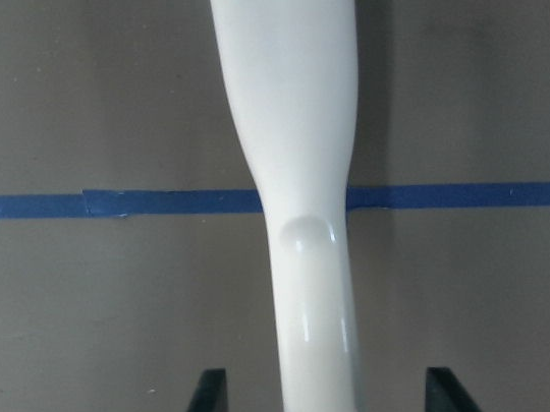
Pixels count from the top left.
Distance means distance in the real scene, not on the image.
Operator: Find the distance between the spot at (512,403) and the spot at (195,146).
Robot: ~0.182 metres
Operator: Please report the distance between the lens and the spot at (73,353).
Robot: The spot at (73,353) sits about 0.210 metres away.
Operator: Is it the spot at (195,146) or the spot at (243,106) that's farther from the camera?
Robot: The spot at (195,146) is the more distant one.
